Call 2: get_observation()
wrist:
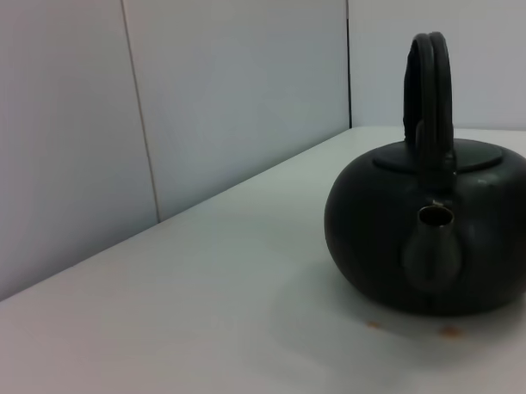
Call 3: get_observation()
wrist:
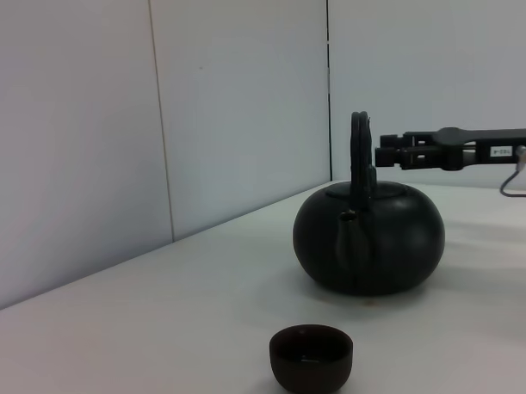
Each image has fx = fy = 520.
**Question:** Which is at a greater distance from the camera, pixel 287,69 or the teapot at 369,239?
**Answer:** Pixel 287,69

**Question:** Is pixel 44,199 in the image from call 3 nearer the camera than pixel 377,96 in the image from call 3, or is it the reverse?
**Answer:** Pixel 44,199 in the image from call 3

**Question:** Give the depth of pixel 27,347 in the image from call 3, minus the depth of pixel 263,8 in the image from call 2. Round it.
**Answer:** -0.20 metres

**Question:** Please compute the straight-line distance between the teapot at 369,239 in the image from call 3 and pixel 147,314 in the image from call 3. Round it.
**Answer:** About 0.20 metres

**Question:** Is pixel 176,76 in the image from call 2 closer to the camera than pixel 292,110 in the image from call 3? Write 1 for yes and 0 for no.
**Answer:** 1

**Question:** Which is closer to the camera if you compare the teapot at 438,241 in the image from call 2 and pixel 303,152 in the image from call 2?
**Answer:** The teapot at 438,241 in the image from call 2

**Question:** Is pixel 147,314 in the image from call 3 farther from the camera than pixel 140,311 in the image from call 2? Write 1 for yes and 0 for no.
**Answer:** 1

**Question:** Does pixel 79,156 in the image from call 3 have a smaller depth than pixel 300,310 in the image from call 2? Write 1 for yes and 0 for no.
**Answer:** 0

